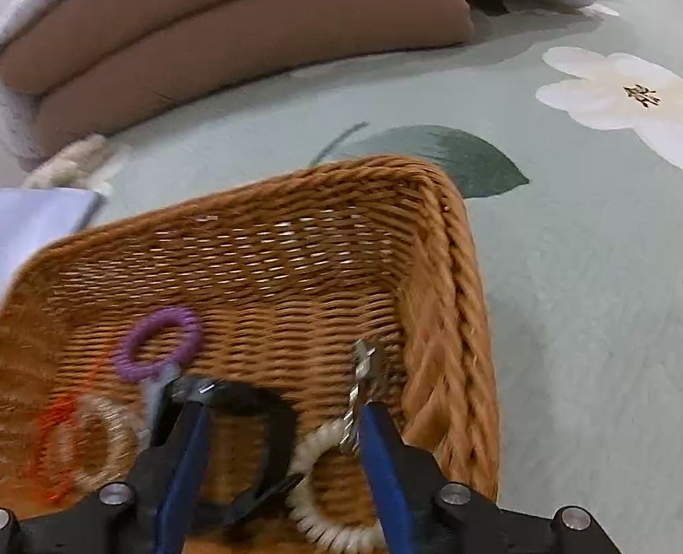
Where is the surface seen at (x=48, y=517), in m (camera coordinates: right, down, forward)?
(-0.059, 0.050, 0.060)

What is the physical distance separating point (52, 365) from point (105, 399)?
9.3 centimetres

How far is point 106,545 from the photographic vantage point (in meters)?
0.053

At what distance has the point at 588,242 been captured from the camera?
21.0 centimetres

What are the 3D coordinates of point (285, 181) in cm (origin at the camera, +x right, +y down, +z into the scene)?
(-2.6, -4.6, 19.6)

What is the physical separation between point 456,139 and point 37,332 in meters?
0.334

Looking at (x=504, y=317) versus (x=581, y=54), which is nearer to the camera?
(x=504, y=317)

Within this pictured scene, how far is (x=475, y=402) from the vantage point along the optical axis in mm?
112

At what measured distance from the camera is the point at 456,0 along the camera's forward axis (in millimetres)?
362

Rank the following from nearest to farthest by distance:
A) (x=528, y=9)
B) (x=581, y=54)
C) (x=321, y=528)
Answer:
1. (x=321, y=528)
2. (x=581, y=54)
3. (x=528, y=9)

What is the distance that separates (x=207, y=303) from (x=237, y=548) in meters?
0.140

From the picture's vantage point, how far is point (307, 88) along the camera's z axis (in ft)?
1.330

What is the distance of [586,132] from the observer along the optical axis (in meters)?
0.265

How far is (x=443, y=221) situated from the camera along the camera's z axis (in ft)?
0.515

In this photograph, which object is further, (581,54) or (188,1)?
(188,1)

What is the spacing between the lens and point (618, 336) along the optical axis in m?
0.173

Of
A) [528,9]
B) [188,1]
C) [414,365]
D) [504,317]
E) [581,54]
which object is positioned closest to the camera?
[414,365]

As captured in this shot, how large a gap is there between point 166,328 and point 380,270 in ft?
0.406

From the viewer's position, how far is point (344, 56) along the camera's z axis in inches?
16.69

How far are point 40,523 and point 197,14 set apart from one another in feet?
1.624

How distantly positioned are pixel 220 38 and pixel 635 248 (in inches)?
17.16

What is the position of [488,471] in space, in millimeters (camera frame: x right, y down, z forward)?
(41, 51, 100)

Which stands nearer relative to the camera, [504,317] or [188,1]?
[504,317]
